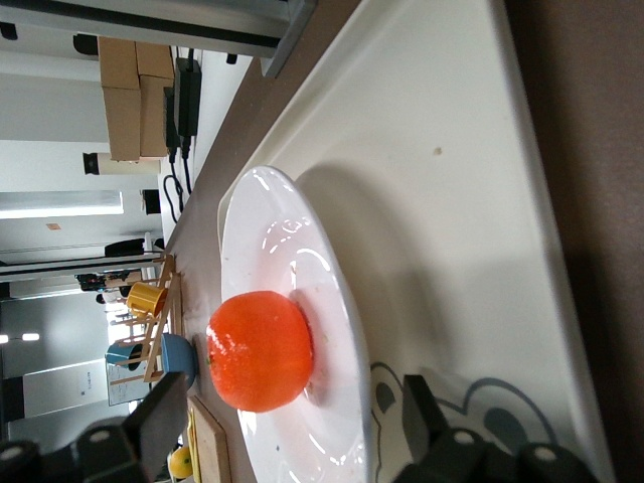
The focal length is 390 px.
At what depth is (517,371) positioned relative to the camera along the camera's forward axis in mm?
120

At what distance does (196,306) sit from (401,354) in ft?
1.952

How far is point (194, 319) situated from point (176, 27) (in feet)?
1.971

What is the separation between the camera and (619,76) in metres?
0.091

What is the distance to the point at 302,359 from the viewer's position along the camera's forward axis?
0.724ft

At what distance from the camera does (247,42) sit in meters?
0.245

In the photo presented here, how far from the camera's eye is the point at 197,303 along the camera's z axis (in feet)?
2.245

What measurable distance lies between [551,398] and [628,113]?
78 millimetres

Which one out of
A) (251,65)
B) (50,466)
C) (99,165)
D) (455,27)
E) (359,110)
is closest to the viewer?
(50,466)

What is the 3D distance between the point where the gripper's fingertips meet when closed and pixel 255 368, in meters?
0.052

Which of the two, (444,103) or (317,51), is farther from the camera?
(317,51)

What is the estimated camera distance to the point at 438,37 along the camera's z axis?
13.7cm

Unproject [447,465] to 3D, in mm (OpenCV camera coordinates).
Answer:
(30, 55, 95)

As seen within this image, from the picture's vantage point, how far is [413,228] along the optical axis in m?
0.157

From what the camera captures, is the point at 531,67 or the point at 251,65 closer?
the point at 531,67

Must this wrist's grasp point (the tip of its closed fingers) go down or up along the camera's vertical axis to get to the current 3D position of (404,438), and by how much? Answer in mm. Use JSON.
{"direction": "down", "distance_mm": 27}

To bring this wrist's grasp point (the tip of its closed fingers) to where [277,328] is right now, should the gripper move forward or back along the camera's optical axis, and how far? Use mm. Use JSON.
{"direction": "forward", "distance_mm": 55}

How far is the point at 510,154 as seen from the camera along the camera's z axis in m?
0.115

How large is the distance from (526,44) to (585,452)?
4.37 inches

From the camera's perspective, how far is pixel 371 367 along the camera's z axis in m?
0.192

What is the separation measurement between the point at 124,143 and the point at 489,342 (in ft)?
2.897

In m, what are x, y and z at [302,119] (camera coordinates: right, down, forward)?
(-0.014, -0.076, 0.238)

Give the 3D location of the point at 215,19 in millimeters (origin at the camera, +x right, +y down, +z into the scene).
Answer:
(-64, -131, 227)

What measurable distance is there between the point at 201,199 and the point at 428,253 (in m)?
0.491

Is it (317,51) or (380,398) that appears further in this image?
(317,51)

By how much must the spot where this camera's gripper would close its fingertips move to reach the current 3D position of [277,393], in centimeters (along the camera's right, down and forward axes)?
(-1.5, 2.4, 5.1)

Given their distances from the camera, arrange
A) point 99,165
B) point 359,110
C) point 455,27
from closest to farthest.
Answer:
point 455,27, point 359,110, point 99,165
